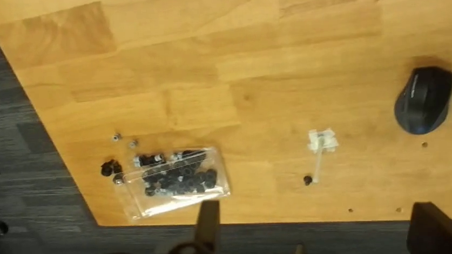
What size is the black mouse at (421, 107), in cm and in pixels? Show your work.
Actual size ≈ 9.5 cm
Edge pixels: (413, 133), (435, 66)
Size in the image = √((435 − 413)² + (133 − 66)²) = 71 px
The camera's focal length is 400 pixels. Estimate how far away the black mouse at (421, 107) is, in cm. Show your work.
Distance = focal length × actual size / size in the image = 400 × 9.5 / 71 = 53.5 cm
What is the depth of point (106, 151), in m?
0.777
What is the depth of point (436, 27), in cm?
51.4
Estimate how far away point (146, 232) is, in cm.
208.4
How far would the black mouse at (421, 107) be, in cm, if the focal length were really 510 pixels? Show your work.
Distance = focal length × actual size / size in the image = 510 × 9.5 / 71 = 68.2 cm
